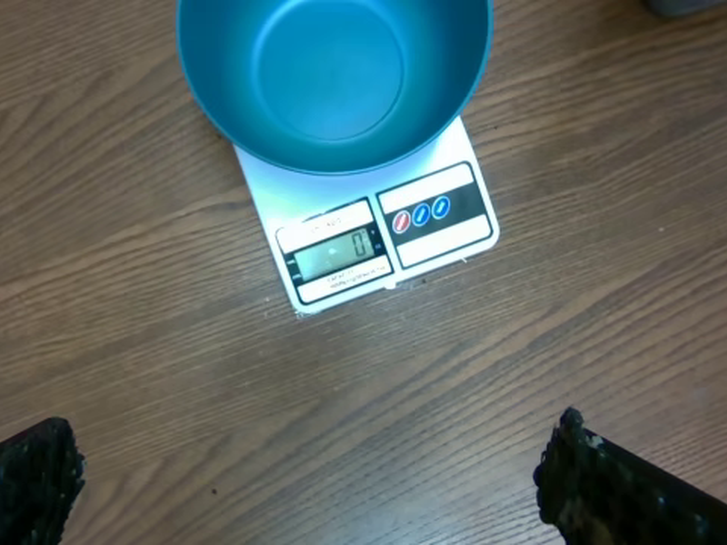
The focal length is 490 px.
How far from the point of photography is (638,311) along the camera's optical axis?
36.9cm

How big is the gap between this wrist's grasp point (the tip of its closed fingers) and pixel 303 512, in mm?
287

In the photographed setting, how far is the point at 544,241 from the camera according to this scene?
14.42 inches

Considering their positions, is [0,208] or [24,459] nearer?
[24,459]

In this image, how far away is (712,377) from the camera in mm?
371

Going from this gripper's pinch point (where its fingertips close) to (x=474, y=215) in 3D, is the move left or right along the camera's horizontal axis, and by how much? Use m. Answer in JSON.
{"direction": "right", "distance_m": 0.085}

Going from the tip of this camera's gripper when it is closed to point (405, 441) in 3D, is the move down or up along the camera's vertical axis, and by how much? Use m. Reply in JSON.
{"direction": "down", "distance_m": 0.086}

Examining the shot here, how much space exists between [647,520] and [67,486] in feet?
0.32

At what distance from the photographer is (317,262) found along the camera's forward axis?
336mm

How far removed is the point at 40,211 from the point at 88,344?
105mm

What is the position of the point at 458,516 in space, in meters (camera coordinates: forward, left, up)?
(0.353, -0.066, -0.173)

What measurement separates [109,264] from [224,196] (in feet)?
0.32

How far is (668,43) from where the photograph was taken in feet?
1.25

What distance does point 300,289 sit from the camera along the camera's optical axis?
336 millimetres

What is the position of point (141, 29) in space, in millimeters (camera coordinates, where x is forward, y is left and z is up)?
(353, 166, 182)

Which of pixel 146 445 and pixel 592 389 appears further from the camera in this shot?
pixel 592 389

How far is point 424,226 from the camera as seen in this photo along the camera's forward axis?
0.34m

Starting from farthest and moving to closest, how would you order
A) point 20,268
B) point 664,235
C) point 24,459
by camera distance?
point 664,235, point 20,268, point 24,459

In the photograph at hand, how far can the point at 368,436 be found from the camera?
351 mm

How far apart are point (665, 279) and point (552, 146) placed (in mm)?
126

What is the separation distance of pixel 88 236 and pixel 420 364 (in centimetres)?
25.8

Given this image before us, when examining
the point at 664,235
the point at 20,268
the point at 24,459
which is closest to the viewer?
the point at 24,459

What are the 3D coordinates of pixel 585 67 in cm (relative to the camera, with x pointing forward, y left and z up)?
(37.4, -16.2, 15.1)

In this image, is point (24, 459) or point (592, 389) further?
point (592, 389)

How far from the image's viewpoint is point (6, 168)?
340mm

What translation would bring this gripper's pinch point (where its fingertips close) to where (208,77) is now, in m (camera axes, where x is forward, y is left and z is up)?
(0.184, 0.081, 0.147)

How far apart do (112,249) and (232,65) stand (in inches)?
6.14
